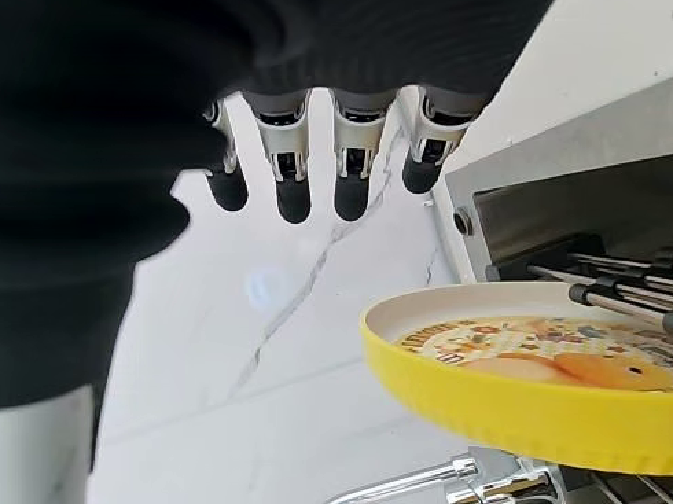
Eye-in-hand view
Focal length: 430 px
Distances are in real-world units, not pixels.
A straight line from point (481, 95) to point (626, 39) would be 14.3 cm long.
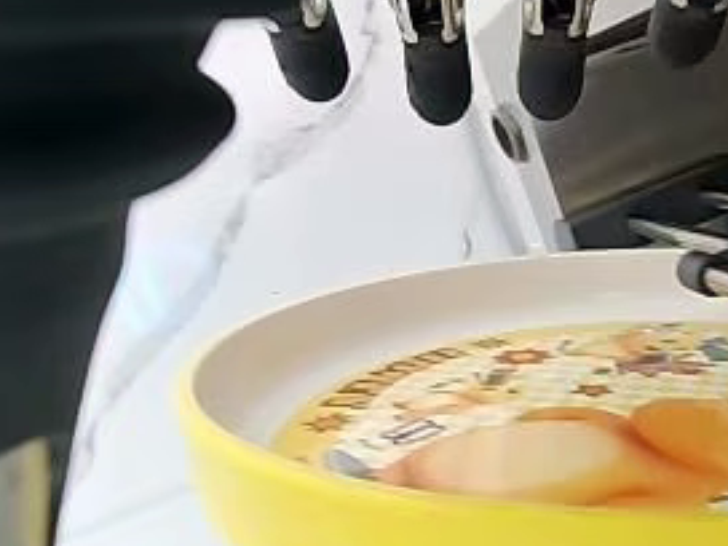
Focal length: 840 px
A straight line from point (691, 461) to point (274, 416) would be 10.8 cm long.
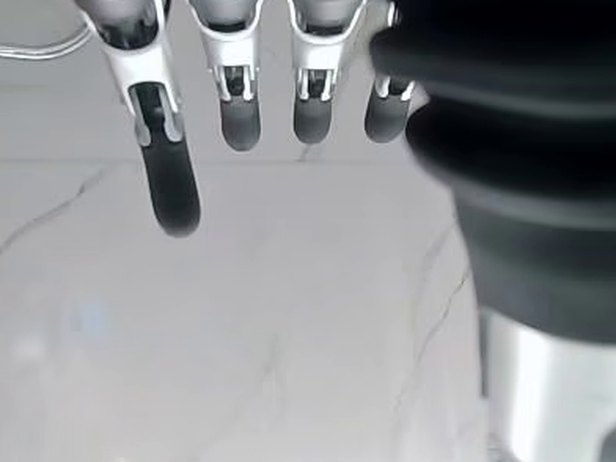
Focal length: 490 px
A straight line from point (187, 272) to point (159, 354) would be 13.7 cm long.
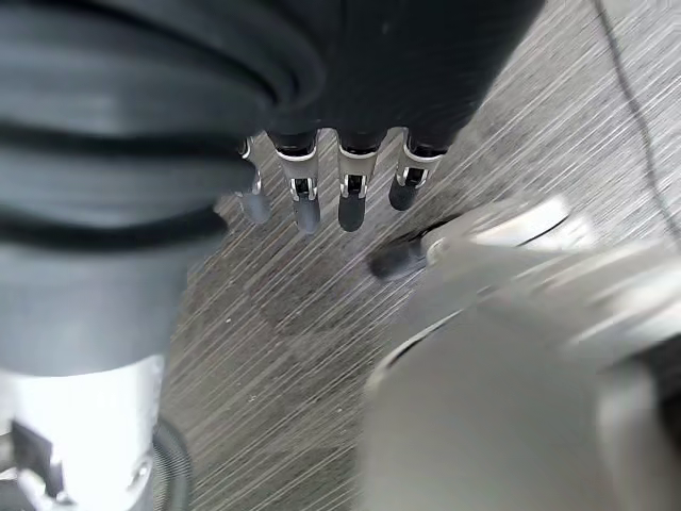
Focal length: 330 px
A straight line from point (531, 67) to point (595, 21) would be 10.0 cm long.
